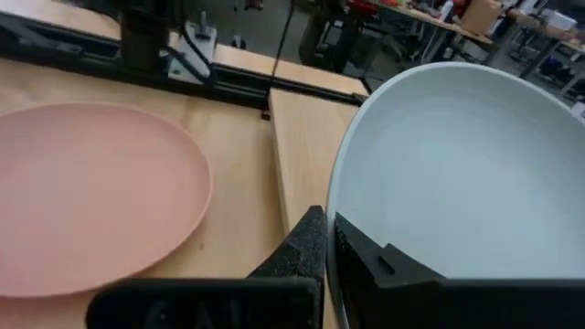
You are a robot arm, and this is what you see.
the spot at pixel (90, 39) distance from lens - 0.366 meters.
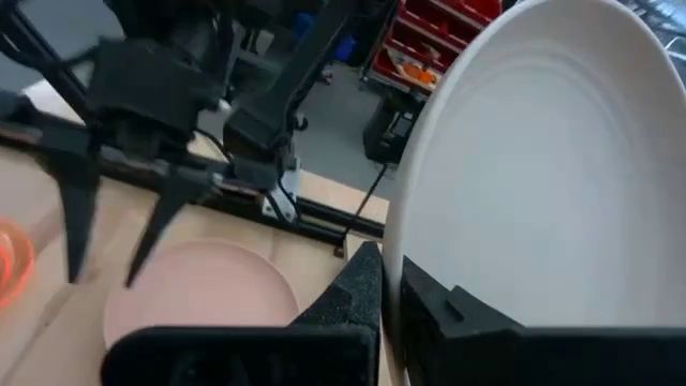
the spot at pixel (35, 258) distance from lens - 0.342 meters.
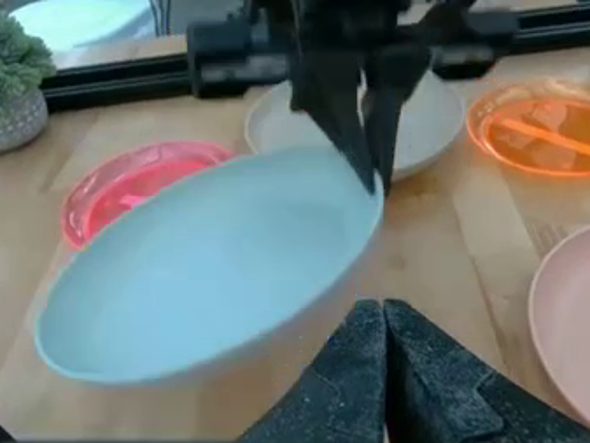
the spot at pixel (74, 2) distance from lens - 1.583 meters.
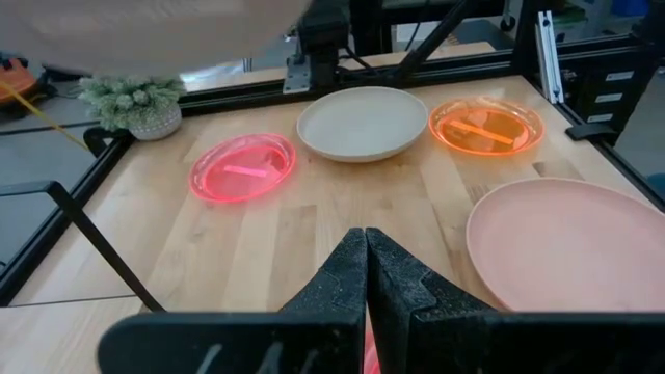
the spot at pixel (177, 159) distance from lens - 0.538 meters.
